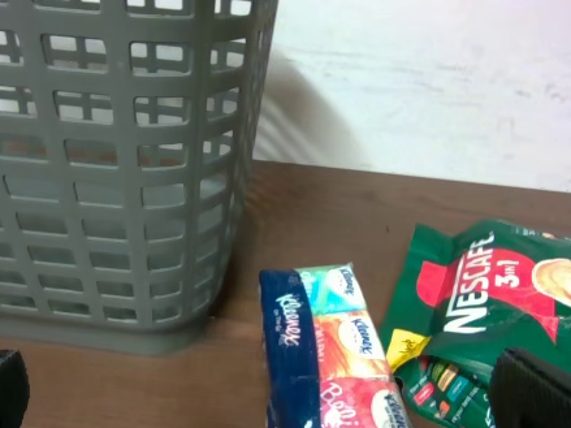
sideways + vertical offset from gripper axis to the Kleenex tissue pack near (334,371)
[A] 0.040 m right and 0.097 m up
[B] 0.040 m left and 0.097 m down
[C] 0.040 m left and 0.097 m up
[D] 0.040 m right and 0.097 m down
[D]
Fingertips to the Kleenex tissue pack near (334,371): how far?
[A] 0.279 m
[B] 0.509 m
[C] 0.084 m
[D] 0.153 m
[D]
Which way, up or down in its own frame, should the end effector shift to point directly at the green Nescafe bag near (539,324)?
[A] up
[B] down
[B]
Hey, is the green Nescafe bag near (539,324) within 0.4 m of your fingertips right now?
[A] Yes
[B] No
[A]
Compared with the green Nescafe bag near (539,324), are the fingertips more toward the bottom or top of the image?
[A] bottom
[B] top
[A]
